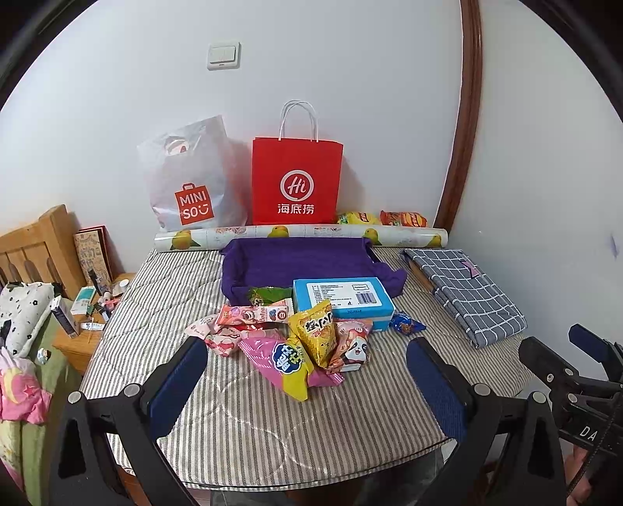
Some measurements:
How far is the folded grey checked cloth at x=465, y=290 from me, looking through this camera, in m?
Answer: ~0.474 meters.
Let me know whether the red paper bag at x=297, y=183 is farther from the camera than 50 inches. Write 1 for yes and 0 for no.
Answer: 0
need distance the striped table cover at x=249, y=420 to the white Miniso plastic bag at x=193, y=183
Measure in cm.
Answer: ~50.6 centimeters.
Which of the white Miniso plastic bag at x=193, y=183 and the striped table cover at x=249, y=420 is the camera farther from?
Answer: The white Miniso plastic bag.
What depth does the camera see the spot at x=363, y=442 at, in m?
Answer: ~0.229 meters.
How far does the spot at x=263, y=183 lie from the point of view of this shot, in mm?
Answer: ~565 millimeters.
